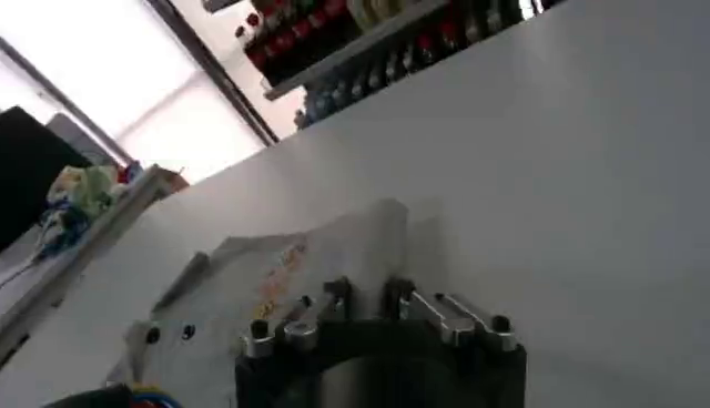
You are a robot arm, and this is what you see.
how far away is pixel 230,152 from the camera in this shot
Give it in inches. That's 102.1 inches.
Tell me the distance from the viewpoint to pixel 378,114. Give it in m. 0.472 metres, roughly.
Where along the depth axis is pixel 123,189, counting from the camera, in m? Approximately 1.210 metres.
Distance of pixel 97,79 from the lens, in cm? I'd say 242.4 centimetres.
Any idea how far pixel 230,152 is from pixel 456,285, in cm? The distance is about 260.5 centimetres.
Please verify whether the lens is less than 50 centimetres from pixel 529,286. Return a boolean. true
